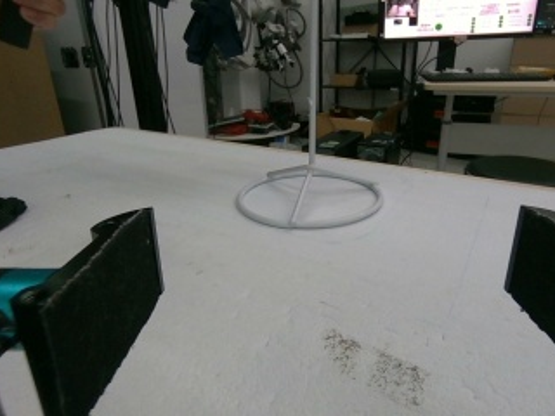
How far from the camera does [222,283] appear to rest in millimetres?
236

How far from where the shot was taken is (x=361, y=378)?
162 mm

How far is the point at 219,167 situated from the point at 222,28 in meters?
0.192

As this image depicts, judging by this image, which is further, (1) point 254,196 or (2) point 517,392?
(1) point 254,196

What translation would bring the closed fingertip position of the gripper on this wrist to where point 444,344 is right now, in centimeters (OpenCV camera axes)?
(6.7, 5.7, 6.6)

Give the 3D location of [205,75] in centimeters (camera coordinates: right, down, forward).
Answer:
(-59.8, -110.9, 316.7)

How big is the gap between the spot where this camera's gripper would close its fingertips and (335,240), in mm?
173

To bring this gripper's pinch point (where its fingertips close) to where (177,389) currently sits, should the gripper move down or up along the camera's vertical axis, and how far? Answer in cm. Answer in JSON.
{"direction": "down", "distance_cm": 7.0}

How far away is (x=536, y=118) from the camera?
2.042m

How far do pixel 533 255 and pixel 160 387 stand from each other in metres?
0.153

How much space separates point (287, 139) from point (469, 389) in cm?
308.6

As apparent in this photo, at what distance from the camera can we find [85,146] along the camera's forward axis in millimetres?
609

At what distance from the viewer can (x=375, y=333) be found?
0.188m

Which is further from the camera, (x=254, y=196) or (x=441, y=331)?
(x=254, y=196)

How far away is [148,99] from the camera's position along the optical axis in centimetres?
149.2

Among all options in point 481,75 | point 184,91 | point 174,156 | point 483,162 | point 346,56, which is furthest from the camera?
point 346,56

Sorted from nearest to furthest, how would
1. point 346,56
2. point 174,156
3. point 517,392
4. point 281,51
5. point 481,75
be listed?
point 517,392
point 174,156
point 481,75
point 281,51
point 346,56

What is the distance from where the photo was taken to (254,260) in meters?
0.259

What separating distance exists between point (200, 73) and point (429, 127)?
5.601 ft

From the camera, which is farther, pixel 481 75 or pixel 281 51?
pixel 281 51

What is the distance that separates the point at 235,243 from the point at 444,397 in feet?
0.570

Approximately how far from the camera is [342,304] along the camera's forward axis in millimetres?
210

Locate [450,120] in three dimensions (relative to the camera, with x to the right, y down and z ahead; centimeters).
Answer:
(78.1, -39.6, 166.6)

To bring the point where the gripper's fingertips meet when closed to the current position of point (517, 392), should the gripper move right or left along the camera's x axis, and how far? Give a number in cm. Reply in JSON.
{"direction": "right", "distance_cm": 8.6}

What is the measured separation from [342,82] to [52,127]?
212.4 centimetres

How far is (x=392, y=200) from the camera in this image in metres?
0.347

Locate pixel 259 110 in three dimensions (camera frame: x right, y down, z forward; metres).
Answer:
(-0.161, -0.887, 3.419)
